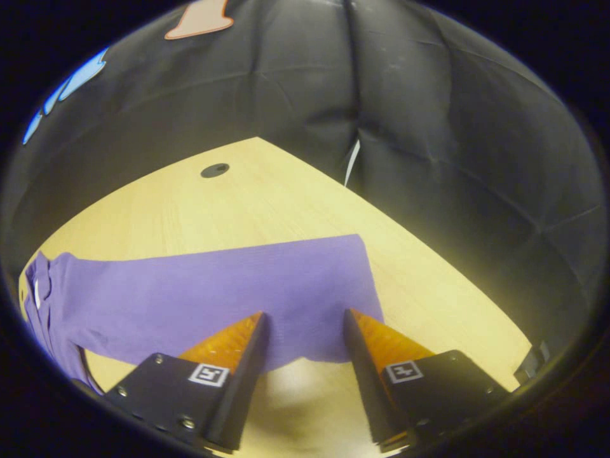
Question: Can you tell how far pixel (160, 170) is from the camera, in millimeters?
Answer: 382 millimeters

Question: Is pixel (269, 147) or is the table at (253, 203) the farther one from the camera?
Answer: pixel (269, 147)

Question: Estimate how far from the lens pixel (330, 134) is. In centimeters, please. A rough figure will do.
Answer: 50 centimeters

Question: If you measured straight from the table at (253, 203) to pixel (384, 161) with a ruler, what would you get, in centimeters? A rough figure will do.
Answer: 37 centimeters

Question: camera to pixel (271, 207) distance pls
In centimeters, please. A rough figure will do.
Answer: 25 centimeters

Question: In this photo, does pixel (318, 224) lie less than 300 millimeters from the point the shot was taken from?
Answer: yes

